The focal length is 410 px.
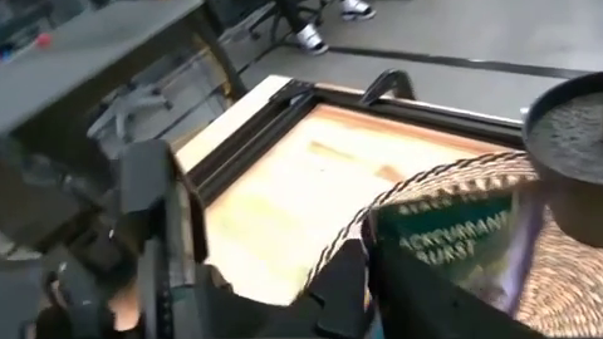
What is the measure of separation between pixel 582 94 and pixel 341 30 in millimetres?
2931

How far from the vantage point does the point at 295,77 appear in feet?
9.183

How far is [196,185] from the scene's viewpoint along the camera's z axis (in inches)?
23.45

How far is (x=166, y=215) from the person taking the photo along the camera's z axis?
0.491ft

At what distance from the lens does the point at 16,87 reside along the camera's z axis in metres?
0.880

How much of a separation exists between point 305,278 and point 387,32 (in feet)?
8.665

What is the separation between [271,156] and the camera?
59.6 centimetres

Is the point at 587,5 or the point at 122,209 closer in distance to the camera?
the point at 122,209

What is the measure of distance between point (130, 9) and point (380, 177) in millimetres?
892

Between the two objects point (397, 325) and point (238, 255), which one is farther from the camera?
point (238, 255)

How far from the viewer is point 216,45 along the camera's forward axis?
8.470 feet

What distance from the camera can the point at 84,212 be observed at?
46.3cm

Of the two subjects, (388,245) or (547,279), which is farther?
(547,279)

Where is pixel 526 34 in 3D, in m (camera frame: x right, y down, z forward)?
(1.205, -0.722, 2.086)

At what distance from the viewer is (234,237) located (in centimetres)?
49.9

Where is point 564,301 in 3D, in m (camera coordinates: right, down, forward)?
(0.198, 0.100, 0.284)

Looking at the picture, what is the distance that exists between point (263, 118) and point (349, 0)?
2.809 m
